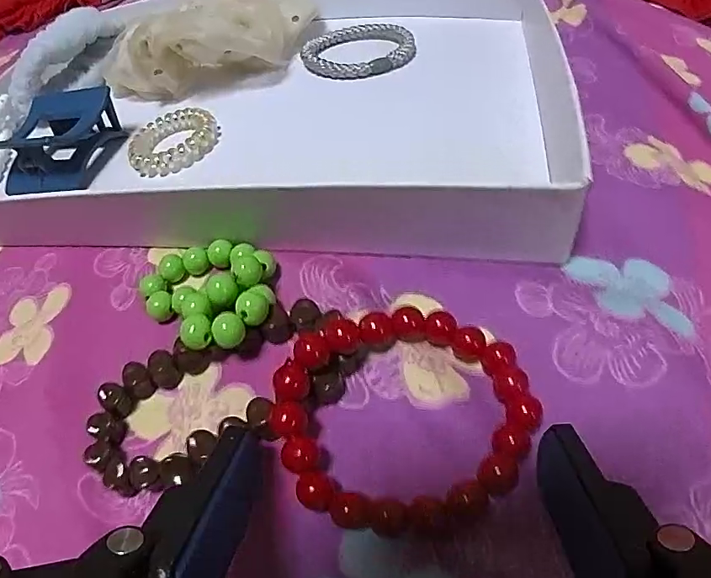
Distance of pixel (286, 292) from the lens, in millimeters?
About 161 mm from the camera.
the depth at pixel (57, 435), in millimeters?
Estimated at 138 mm.
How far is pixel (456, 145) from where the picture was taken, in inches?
It's about 7.9 in away.
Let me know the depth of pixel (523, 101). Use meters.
Maybe 0.218 m.
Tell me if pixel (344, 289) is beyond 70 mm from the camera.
Yes.
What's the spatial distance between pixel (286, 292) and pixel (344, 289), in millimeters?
approx 19 mm
